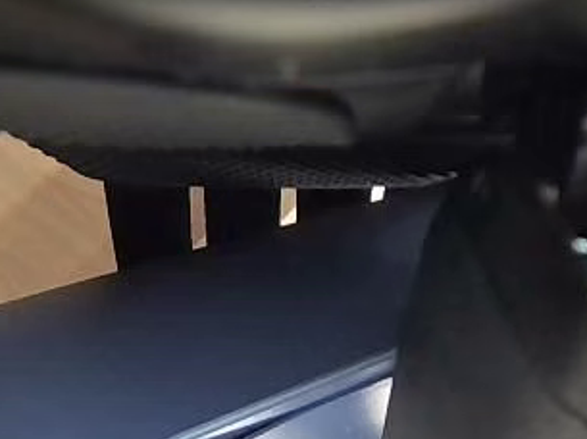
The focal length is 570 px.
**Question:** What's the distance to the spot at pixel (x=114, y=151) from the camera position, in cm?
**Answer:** Estimated at 6.8 centimeters.

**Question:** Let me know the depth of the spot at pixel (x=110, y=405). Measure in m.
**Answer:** Maybe 0.080 meters.

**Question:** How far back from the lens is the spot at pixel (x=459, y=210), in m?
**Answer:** Depth: 0.061 meters.

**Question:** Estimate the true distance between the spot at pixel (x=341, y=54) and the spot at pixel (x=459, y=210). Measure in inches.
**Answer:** Just about 0.8 inches.

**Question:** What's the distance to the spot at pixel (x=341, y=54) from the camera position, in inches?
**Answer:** Maybe 2.1 inches.

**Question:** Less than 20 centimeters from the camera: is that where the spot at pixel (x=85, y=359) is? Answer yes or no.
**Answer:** Yes.

